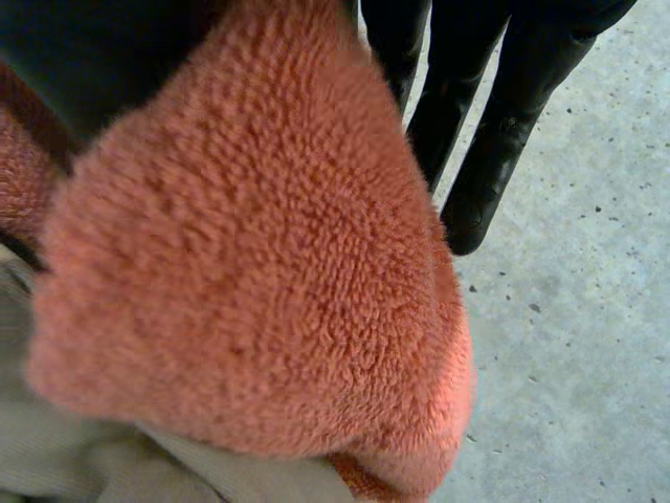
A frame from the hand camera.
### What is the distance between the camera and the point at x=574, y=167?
The point at x=574, y=167 is at a depth of 50.9 cm.

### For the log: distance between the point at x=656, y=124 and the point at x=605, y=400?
The point at x=656, y=124 and the point at x=605, y=400 sit about 34.1 cm from each other.

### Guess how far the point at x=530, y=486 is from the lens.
The point at x=530, y=486 has a depth from the camera of 45.2 cm.

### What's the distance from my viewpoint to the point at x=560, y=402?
The point at x=560, y=402 is at a depth of 46.3 cm.

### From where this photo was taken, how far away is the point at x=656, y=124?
Measured from the camera, the point at x=656, y=124 is 50.5 cm away.

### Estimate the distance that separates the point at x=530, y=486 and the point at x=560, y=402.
The direct distance between the point at x=530, y=486 and the point at x=560, y=402 works out to 9.8 cm.

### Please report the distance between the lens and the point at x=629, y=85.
In this image, the depth of the point at x=629, y=85 is roughly 51.9 cm.

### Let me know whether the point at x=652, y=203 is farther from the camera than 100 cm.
No

